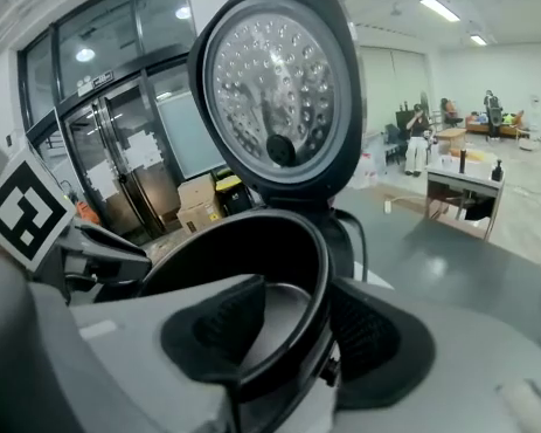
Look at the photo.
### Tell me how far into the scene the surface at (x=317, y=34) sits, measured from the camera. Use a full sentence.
In this image, the depth of the surface at (x=317, y=34) is roughly 10 cm.

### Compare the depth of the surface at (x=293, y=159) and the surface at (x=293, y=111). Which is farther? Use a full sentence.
From the camera's viewpoint, the farther of the surface at (x=293, y=159) and the surface at (x=293, y=111) is the surface at (x=293, y=159).

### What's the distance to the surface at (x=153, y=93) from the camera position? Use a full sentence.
From where the picture was taken, the surface at (x=153, y=93) is about 207 cm away.

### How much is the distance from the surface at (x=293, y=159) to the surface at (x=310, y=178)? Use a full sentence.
The distance of the surface at (x=293, y=159) from the surface at (x=310, y=178) is about 4 cm.

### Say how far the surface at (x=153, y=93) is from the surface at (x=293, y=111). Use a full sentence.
A string stretched from the surface at (x=153, y=93) to the surface at (x=293, y=111) would measure 312 cm.

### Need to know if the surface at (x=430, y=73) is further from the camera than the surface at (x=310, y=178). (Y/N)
Y

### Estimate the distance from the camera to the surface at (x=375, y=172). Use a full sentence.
The estimated depth of the surface at (x=375, y=172) from the camera is 219 cm.

